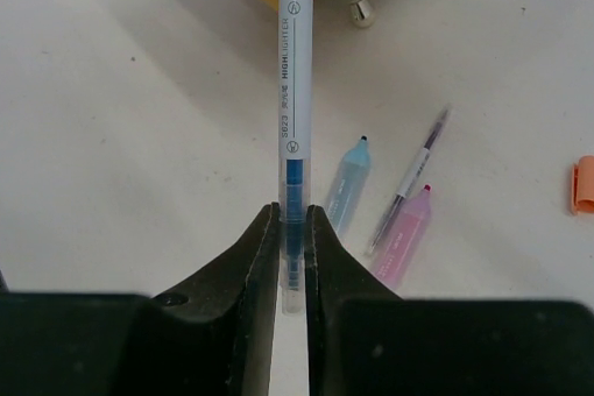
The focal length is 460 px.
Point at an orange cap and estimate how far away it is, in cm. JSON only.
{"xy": [588, 170], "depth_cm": 33.8}
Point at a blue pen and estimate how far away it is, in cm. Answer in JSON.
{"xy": [348, 185], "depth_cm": 37.4}
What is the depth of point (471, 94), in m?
0.41
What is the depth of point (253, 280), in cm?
8.8
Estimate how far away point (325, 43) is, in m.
0.47
